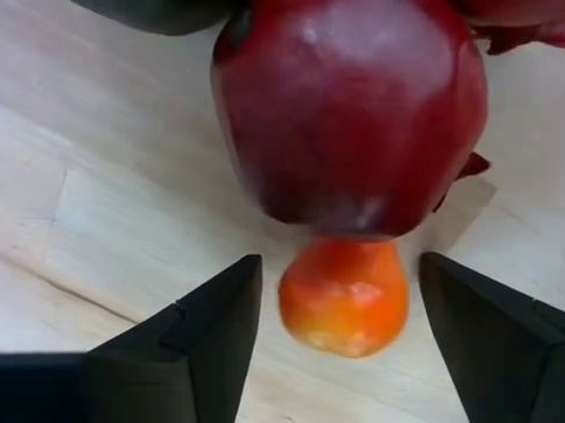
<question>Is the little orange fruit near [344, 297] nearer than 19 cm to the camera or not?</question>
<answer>Yes</answer>
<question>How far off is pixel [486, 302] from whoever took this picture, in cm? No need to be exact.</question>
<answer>7 cm</answer>
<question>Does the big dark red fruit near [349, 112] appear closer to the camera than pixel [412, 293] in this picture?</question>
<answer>Yes</answer>
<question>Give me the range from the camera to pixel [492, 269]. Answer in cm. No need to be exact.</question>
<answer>10 cm</answer>
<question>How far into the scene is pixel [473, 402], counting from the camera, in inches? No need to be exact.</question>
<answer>3 in</answer>
